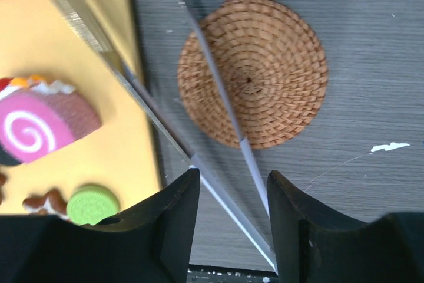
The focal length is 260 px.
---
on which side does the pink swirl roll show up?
left
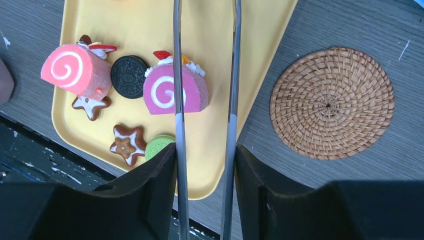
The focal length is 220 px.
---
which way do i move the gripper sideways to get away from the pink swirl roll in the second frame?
right
